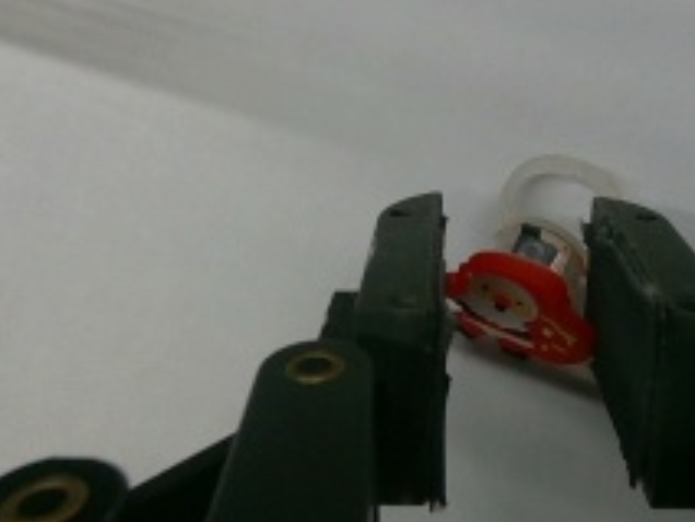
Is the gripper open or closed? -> Partly open, around a small object
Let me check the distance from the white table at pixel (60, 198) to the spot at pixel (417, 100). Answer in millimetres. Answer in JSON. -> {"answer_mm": 71}
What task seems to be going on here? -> The gripper seems to be picking up or placing a small red trinket with a clear band.
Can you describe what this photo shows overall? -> A dark gripper reaches in from the bottom and right of the view, over a plain white surface. Between its jaws is a small red trinket with a Santa-like face and a clear, ring-shaped band. A soft grey shadow runs across the upper part of the surface.
